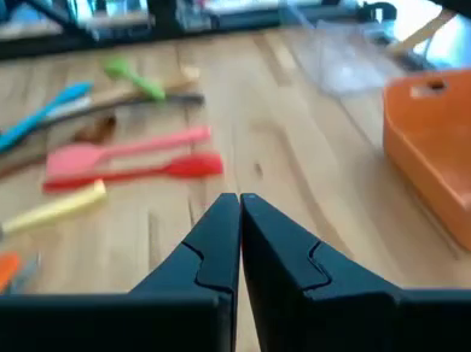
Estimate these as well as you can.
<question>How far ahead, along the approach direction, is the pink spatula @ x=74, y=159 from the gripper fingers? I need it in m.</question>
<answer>Approximately 0.347 m.</answer>
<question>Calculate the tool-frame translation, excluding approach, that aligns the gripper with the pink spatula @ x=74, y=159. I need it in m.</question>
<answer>Shift 0.174 m to the left and 0.126 m down.</answer>
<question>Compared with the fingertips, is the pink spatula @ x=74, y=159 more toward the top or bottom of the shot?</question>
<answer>The pink spatula @ x=74, y=159 is nearer the top of the shot than the fingertips.</answer>
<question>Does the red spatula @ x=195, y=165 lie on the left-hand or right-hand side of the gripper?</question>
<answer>The red spatula @ x=195, y=165? left.</answer>
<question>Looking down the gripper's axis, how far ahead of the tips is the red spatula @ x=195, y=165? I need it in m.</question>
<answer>That'd be 0.326 m.</answer>
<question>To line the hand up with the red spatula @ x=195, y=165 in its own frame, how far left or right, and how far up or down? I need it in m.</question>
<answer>Aligning the claw with the red spatula @ x=195, y=165 in gripper coordinates takes 0.027 m to the left and 0.125 m down.</answer>
